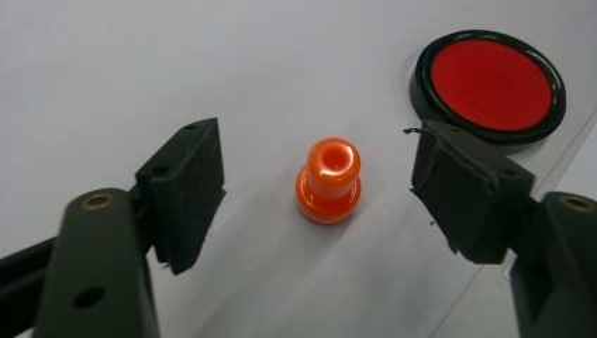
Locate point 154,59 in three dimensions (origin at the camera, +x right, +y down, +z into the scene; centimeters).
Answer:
(-7.8, -5.9, 16.5)

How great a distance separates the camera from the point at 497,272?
119 mm

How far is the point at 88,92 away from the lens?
0.16 m

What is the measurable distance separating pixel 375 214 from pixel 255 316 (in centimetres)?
6.2

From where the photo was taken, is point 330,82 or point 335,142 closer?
point 335,142

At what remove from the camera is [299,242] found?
0.12m

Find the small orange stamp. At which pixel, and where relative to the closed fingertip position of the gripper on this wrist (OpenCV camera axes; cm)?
(327, 180), offset (0.5, 0.8, -0.8)

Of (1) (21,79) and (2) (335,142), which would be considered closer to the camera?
(2) (335,142)

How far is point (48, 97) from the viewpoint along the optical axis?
0.506 ft

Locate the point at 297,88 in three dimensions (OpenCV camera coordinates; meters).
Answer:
(0.000, -0.042, 0.157)

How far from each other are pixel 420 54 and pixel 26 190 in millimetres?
193

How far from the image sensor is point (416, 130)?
0.14 meters

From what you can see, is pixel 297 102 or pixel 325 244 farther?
pixel 297 102

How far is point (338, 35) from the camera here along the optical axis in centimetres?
17.3

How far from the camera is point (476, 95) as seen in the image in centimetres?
14.1

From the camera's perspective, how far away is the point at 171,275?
0.387ft

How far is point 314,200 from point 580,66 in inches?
6.62

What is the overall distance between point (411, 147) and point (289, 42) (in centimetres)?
8.8
